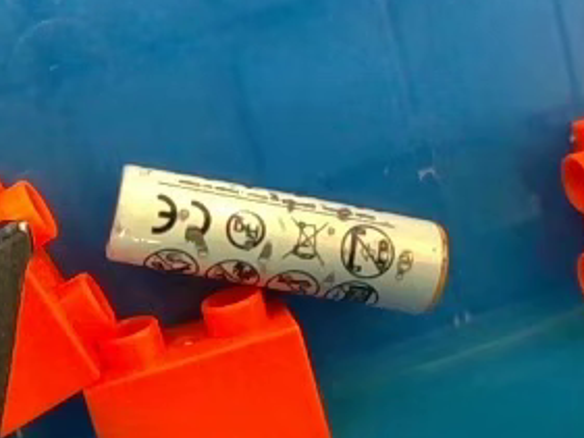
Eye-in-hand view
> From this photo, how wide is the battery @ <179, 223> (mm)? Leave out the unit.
16
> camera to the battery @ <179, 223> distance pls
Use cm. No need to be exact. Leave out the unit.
13
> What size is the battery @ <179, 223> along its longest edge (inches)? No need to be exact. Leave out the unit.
2
